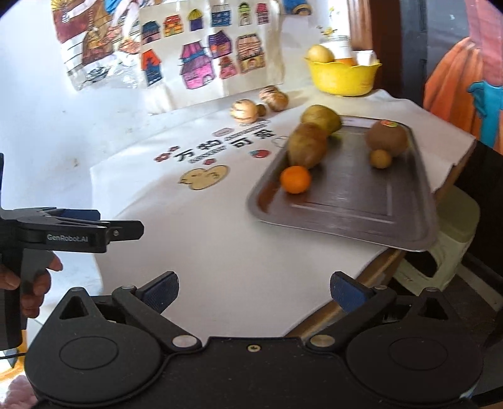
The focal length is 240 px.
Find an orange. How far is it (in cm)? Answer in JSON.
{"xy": [295, 179], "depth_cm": 25.3}
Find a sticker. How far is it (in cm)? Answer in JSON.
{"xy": [389, 124], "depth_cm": 26.8}
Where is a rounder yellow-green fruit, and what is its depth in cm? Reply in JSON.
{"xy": [321, 118], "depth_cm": 32.8}
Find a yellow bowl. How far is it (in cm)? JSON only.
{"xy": [343, 79], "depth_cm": 45.9}
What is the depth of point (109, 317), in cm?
7.1
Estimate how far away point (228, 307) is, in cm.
18.1
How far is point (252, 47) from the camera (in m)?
0.463
